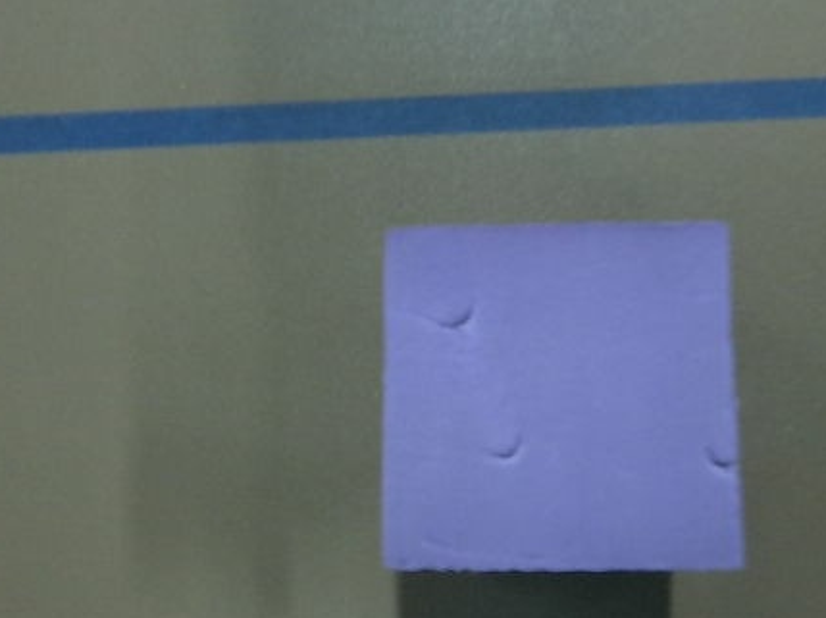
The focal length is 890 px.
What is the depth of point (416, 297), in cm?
15.9
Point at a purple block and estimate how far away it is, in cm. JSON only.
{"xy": [563, 405], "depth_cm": 15.5}
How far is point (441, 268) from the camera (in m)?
0.159
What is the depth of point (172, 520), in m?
0.217
